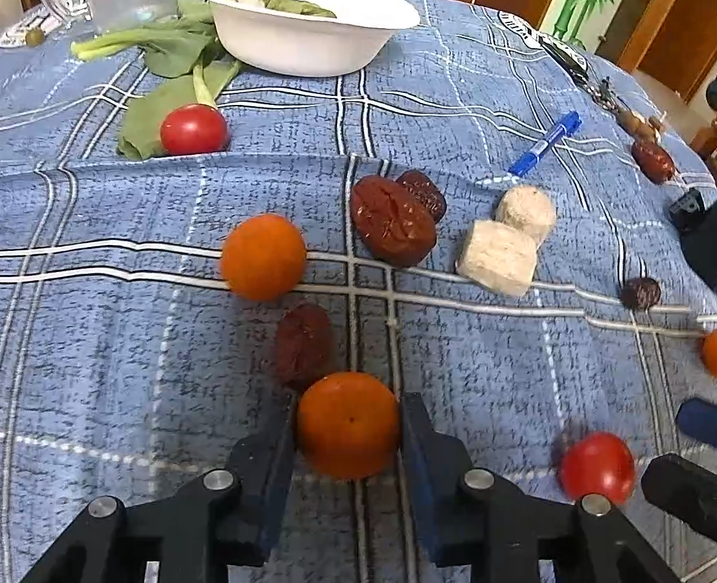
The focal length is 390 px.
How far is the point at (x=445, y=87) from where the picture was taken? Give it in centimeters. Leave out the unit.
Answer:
25.1
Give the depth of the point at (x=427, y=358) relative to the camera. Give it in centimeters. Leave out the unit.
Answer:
14.7
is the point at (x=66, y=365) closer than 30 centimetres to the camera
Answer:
yes
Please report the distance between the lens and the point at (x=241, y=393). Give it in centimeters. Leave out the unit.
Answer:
12.7
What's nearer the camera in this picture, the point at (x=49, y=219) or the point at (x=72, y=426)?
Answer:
point at (x=72, y=426)
